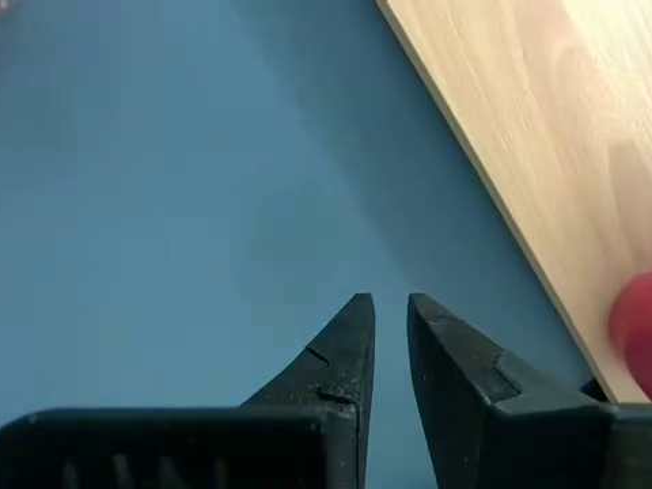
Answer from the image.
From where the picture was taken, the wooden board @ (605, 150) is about 8.1 in away.
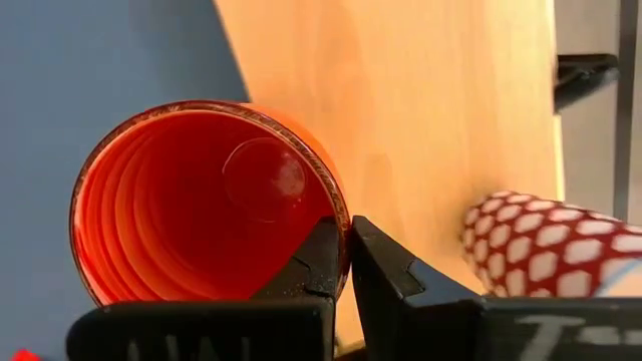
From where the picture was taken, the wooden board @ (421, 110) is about 8.3 in away.
